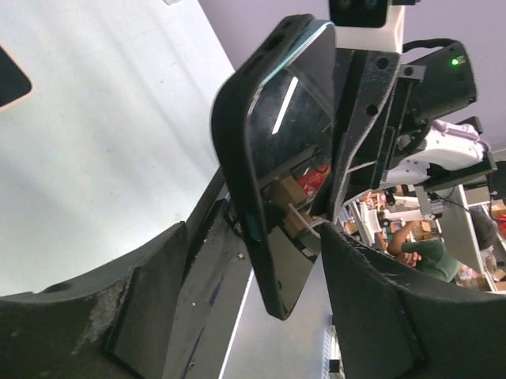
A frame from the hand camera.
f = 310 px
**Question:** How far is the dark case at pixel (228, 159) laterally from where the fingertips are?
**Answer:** Left 0.6 centimetres

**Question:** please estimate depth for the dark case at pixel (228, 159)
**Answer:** Approx. 9.2 centimetres

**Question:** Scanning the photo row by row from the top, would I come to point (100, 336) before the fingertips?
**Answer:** No

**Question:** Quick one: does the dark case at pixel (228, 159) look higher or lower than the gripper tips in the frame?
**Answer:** Higher

